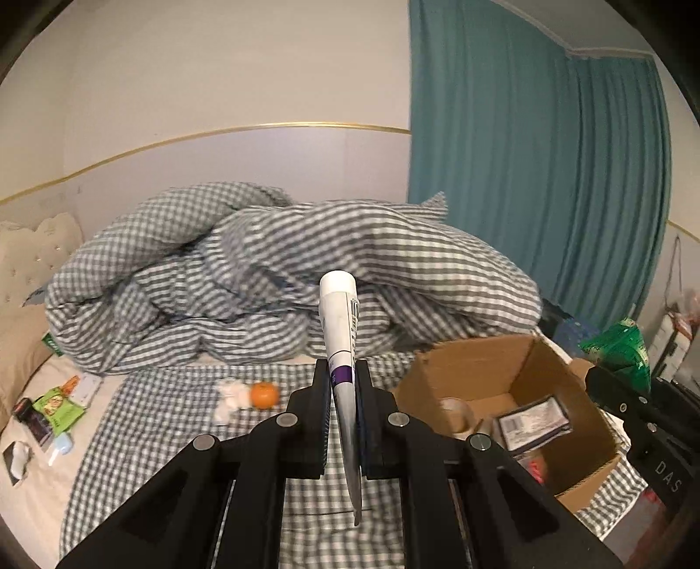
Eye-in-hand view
### Checking: how far is point (150, 322) from point (463, 245)? Report lengths in millimeters. Answer in a sentence.
The estimated distance from point (463, 245) to point (150, 322) is 703mm.

### Checking: how far is point (565, 295) from point (298, 488)? Report lengths in millimeters. Answer in a sentence.
The estimated distance from point (298, 488) to point (565, 295) is 2582mm.

### Checking: how far is point (282, 274) from point (236, 103)? Report lengths in millimeters. Answer in a sentence.
The estimated distance from point (236, 103) to point (282, 274) is 1083mm.

### What's the range from the camera to point (298, 488)? Report lengths in millimeters. Answer in a sentence.
The range from the camera to point (298, 488) is 324mm.

